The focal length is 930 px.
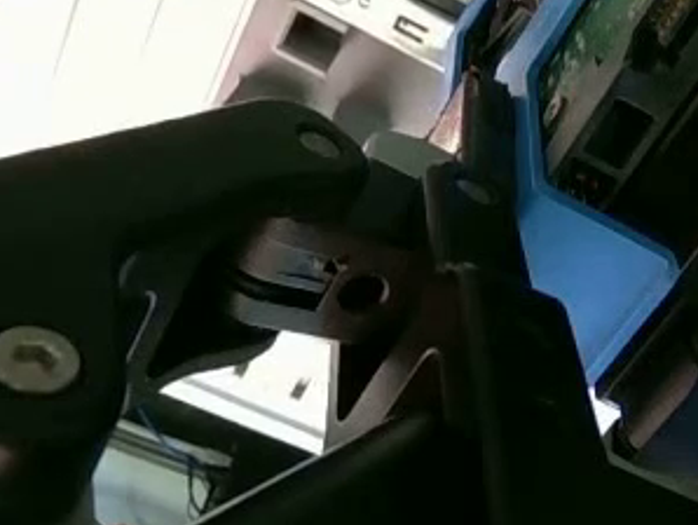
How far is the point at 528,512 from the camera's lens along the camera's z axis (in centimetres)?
7.1

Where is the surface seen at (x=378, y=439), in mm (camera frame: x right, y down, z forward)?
(3, 15, 82)

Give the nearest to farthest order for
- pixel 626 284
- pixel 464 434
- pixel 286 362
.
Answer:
pixel 464 434, pixel 626 284, pixel 286 362

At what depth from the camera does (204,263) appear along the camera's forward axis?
0.105 meters

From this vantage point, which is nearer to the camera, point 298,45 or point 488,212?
point 488,212

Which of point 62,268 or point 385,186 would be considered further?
point 385,186

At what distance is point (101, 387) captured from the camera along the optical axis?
0.074 meters

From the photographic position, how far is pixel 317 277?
111 mm

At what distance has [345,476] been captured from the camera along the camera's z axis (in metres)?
0.077

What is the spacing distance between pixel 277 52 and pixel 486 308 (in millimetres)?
386

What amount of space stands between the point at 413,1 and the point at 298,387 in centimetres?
36.5

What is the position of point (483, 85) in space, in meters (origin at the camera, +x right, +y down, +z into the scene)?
(0.023, -0.031, 0.158)

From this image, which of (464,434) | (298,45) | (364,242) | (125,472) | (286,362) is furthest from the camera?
(125,472)

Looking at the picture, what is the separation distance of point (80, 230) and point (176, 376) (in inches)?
0.93

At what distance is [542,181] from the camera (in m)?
0.131

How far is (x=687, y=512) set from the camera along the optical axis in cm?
8.4

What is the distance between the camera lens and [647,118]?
127mm

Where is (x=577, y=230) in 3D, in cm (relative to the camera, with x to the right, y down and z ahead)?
(3.2, -0.4, 12.8)

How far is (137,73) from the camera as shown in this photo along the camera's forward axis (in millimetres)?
526

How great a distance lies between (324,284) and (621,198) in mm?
49

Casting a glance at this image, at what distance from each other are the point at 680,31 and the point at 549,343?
0.186 ft

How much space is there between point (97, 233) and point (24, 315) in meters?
0.012

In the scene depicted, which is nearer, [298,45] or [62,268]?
[62,268]
